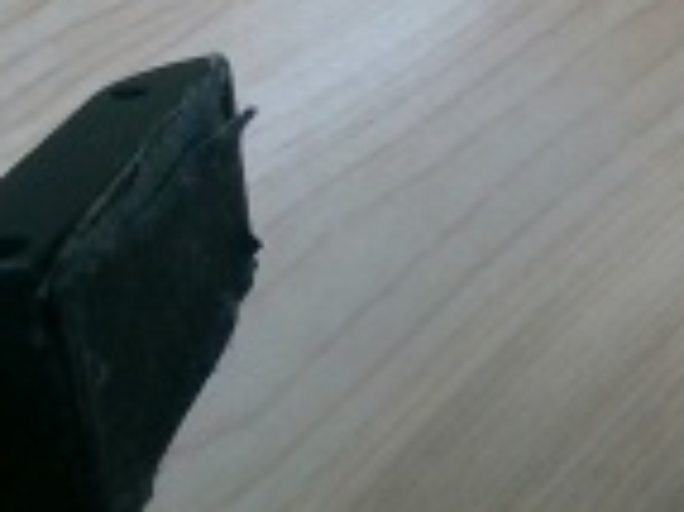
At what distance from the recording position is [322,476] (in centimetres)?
13.2

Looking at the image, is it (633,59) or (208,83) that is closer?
(208,83)

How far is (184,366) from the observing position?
95 mm

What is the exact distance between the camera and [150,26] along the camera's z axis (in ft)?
0.524

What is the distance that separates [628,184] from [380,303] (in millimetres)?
39

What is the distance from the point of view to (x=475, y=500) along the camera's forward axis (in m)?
0.128

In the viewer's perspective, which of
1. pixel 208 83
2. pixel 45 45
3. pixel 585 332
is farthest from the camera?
pixel 45 45

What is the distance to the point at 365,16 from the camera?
0.157m

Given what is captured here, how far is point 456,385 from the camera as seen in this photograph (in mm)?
134

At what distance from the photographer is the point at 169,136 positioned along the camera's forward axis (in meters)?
0.092

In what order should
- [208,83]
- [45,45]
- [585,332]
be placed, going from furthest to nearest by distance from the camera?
[45,45] → [585,332] → [208,83]

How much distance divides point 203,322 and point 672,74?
85 mm

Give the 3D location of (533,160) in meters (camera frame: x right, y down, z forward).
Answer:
(0.027, -0.014, 0.145)

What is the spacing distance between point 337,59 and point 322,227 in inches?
1.07

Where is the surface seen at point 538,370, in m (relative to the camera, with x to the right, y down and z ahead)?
(0.025, 0.015, 0.133)

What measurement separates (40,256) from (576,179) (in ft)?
0.286

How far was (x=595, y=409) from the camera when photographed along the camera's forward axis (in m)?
0.131

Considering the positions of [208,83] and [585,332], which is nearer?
[208,83]

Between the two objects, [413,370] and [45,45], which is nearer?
[413,370]

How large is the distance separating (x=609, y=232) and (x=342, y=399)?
42 mm

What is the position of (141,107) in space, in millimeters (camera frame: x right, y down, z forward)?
(-17, -13, 95)

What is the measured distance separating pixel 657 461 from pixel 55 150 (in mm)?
80

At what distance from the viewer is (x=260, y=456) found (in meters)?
0.133
